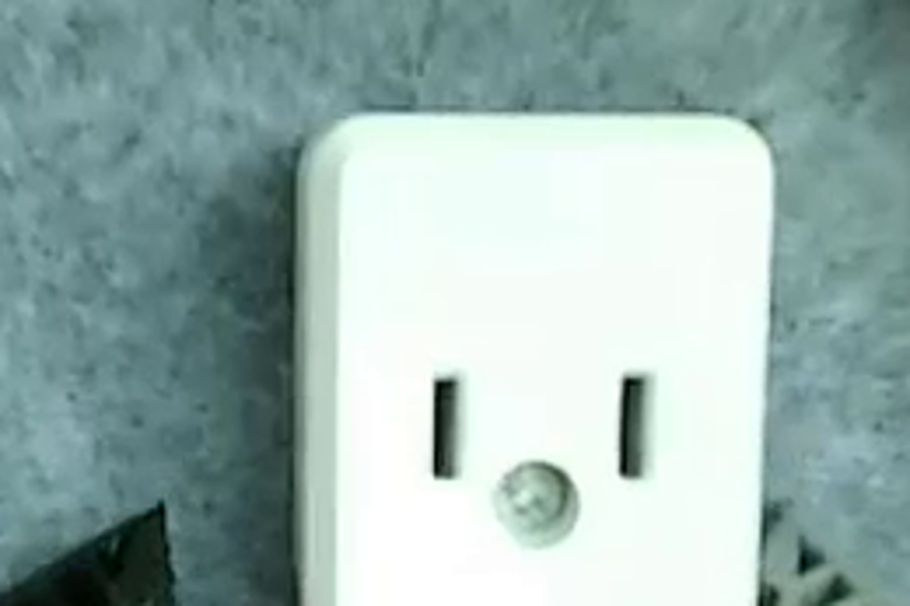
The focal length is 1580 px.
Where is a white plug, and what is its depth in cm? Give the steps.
Pixel: (533, 295)
Edges: (299, 532), (757, 532)
Size in the image = 757 - 299 = 458 px
Real size ~ 3.2 cm
Depth = focal length * real size / size in the image = 1580 * 3.2 / 458 = 11.0 cm
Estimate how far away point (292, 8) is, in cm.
12.2
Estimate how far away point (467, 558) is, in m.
0.11
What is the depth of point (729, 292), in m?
0.11
